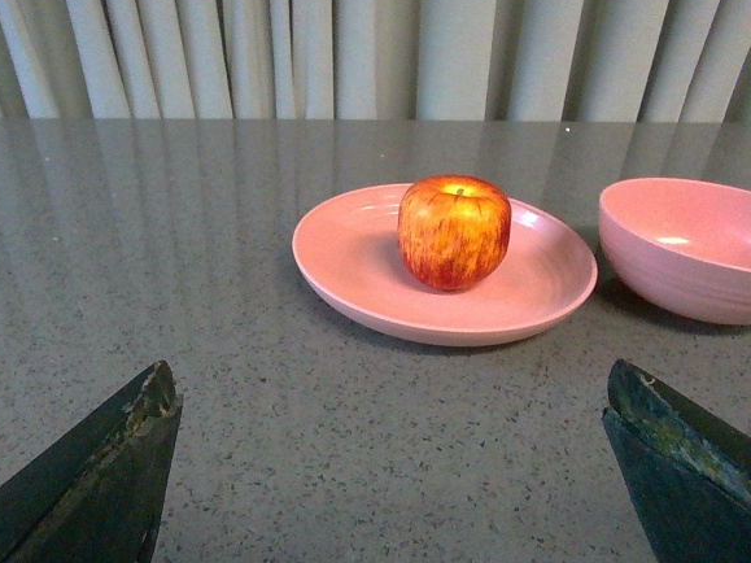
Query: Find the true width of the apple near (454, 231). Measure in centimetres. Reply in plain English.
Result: The breadth of the apple near (454, 231) is about 6.5 cm.
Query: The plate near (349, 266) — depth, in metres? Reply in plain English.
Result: The depth of the plate near (349, 266) is 0.355 m.
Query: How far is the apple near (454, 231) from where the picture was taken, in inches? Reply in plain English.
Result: The z-distance from the camera to the apple near (454, 231) is 11.5 in.
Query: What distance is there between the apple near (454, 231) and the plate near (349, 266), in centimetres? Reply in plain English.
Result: The apple near (454, 231) and the plate near (349, 266) sit about 8.8 cm from each other.
